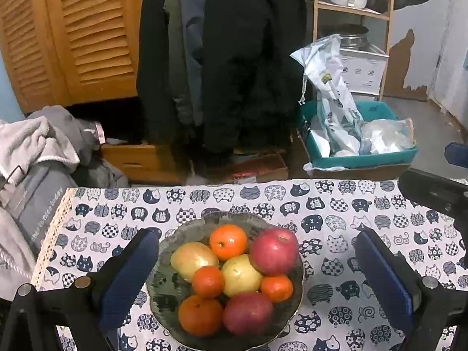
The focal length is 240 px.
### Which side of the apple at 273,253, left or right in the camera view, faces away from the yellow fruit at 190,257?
Right

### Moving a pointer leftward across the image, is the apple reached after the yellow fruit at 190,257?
No

